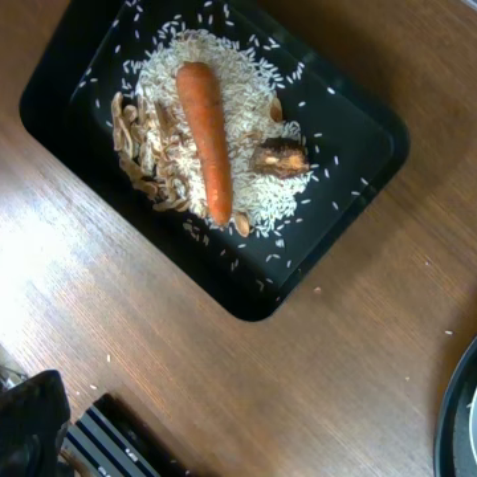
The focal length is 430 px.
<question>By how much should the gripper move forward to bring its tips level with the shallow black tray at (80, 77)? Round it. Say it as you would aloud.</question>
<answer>Thirteen inches.</answer>
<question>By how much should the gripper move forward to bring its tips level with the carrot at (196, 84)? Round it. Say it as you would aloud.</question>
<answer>Ten inches.</answer>
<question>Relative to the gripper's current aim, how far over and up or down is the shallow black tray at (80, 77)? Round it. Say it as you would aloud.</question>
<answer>Seven inches to the left; one inch up.</answer>
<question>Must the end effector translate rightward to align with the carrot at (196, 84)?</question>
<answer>No.</answer>
